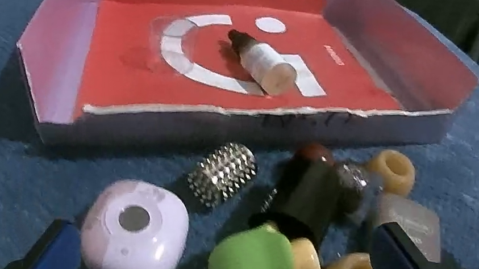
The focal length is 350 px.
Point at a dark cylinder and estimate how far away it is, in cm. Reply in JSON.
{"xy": [304, 202], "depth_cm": 15.3}
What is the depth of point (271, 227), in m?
0.146
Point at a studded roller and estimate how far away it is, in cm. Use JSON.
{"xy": [221, 177], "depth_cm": 17.3}
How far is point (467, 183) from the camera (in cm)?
23.3
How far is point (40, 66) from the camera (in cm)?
18.0
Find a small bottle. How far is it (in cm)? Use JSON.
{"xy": [262, 61], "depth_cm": 26.1}
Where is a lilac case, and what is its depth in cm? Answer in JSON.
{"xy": [133, 242], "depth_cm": 13.6}
